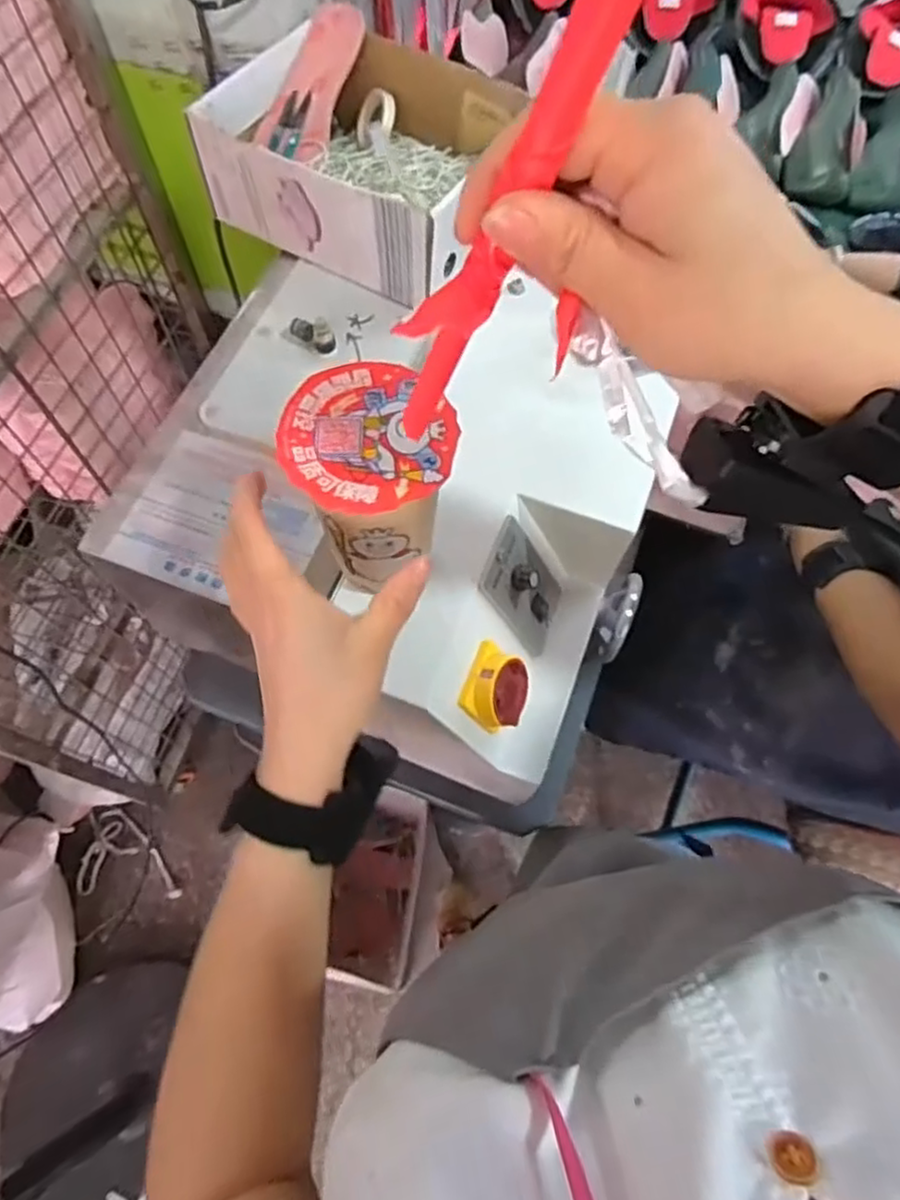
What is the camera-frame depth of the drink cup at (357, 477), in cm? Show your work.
Edges: (370, 361), (371, 594)
Actual span parallel to the image plane ≈ 12.9 cm
Span in the image = √((371 - 370)² + (594 - 361)²) = 233 px
Focal length ≈ 690 px
Distance from the camera = focal length × actual span / span in the image = 690 × 12.9 / 233 = 38.2 cm
